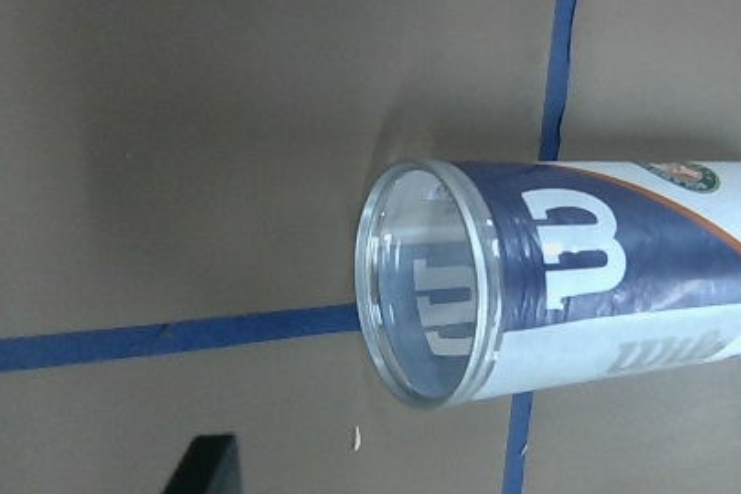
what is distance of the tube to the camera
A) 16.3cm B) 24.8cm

B

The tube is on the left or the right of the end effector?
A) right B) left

A

